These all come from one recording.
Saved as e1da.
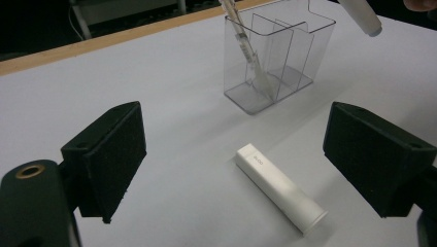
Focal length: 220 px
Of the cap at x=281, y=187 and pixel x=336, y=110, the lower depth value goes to pixel x=336, y=110.
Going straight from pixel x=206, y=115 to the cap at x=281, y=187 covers 5.1 in.
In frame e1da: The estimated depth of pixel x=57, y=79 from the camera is 13.1 in.
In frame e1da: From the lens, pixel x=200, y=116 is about 10.9 in away.
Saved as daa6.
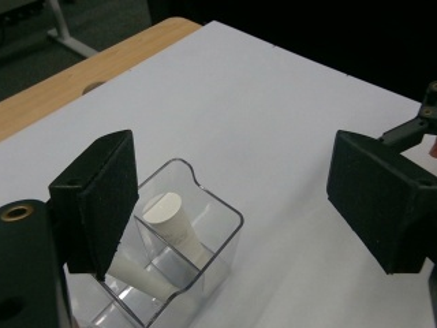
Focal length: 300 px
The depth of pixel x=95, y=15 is 75.9 in.
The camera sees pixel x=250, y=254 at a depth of 10.4 in.
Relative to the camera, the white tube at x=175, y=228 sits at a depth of 8.2 in.
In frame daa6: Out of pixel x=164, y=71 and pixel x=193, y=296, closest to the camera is pixel x=193, y=296.
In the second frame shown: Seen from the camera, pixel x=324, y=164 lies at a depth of 13.0 in.
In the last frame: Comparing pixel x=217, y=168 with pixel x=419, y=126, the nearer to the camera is pixel x=419, y=126.
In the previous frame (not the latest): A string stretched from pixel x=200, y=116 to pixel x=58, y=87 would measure 8.5 in.
